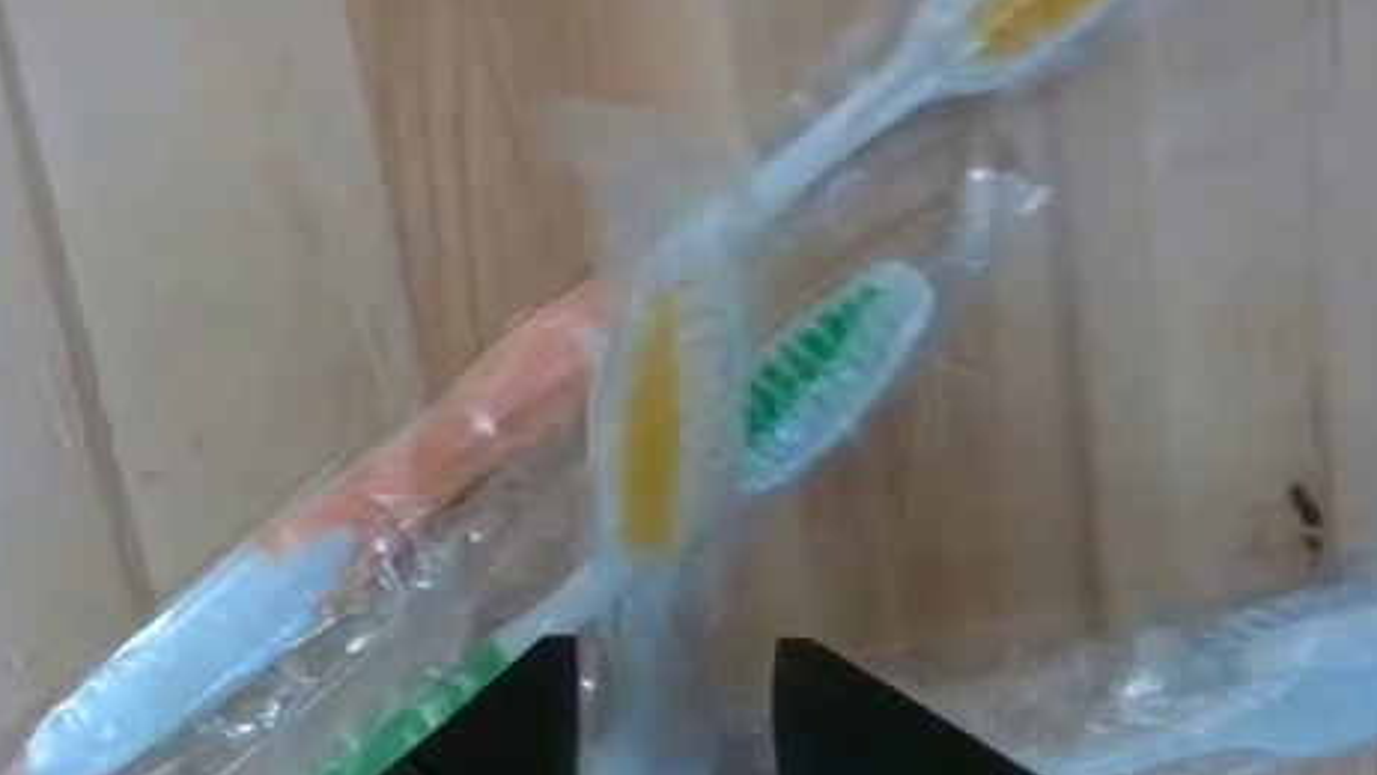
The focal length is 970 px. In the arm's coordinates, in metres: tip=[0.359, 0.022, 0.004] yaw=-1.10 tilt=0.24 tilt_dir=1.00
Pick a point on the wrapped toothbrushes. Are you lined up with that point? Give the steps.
Wrapped toothbrushes: at (645, 481)
Going straight down, the gripper lands at: (681, 645)
Error right in the image ≈ -0.004 m
Error up in the image ≈ 0.020 m
Image right, in the arm's axes = (cos(yaw), sin(yaw)) = (cos(-1.10), sin(-1.10)) = (0.454, -0.891)
Image up, in the arm's axes = (-sin(yaw), cos(yaw)) = (0.891, 0.454)
Move = error right × image right + error up × image up = -0.004 × (0.454, -0.891) + 0.020 × (0.891, 0.454) = (0.016, 0.013) m
Target = tip + move = (0.359, 0.022) + (0.016, 0.013) = (0.375, 0.035) m
Length of the move = √(0.016² + 0.013²) = 0.021 m
Lined up (within 0.02 m)? 0.021 ≥ 0.02, so no
